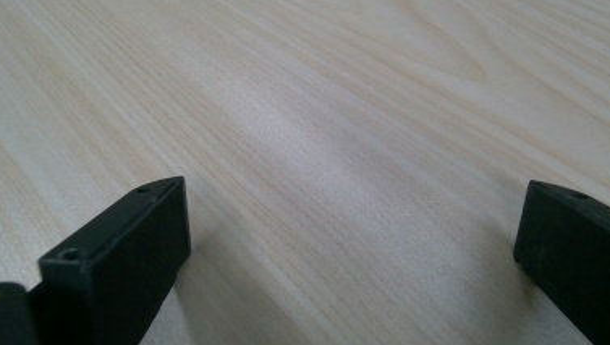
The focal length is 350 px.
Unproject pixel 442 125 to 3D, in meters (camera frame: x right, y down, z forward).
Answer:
(0.046, -0.016, 0.116)

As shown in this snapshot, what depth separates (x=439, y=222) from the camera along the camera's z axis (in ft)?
0.332

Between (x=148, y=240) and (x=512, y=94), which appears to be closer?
(x=148, y=240)

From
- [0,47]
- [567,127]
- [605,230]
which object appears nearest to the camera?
[605,230]

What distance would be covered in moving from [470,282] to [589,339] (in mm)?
31

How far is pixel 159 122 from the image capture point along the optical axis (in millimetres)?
120

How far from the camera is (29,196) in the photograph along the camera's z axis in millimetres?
109

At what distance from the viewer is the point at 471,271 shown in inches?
3.73

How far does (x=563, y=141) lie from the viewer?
11.2 cm

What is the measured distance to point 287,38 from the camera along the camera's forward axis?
0.446 ft

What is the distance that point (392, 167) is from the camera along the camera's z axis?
0.359 feet

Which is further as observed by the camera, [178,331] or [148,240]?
[178,331]

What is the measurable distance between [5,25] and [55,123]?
0.198 ft

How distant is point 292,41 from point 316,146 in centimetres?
4.8

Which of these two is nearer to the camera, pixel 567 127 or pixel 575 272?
pixel 575 272

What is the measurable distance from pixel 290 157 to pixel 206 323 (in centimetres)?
5.2

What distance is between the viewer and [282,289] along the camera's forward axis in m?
0.095

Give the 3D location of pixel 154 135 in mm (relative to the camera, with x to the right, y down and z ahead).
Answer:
(-50, -12, 118)

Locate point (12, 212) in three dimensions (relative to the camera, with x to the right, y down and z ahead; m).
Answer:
(-0.087, 0.012, 0.107)

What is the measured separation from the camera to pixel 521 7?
0.141m

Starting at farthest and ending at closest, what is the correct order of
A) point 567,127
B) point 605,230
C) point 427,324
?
1. point 567,127
2. point 427,324
3. point 605,230

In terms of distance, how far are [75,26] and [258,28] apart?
0.242 feet

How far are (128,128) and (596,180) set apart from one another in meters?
0.151
